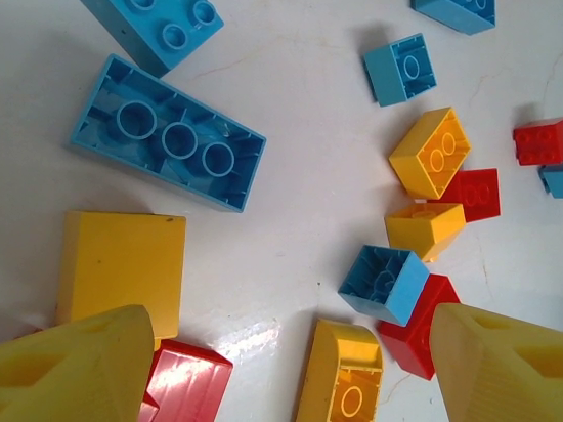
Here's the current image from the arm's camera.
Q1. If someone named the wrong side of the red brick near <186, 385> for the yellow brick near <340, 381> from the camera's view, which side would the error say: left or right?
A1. left

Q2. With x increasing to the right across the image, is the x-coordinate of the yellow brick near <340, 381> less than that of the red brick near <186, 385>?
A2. no

